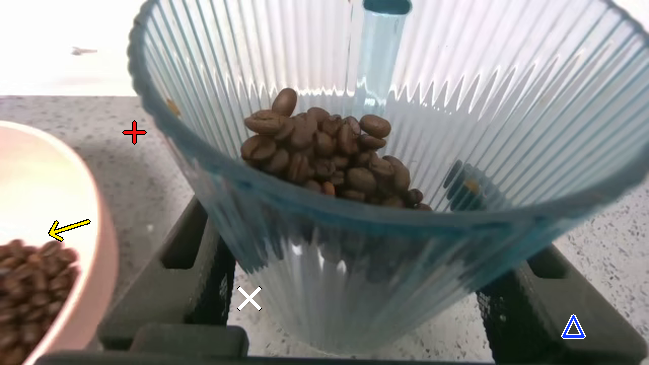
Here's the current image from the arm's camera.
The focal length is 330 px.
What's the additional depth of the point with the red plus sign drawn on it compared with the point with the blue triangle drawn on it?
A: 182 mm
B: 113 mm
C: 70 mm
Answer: A
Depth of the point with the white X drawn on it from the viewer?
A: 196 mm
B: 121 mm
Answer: A
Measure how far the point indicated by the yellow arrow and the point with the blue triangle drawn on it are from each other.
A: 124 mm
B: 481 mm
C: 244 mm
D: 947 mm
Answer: C
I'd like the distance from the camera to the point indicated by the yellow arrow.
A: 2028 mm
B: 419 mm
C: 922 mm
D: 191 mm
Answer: D
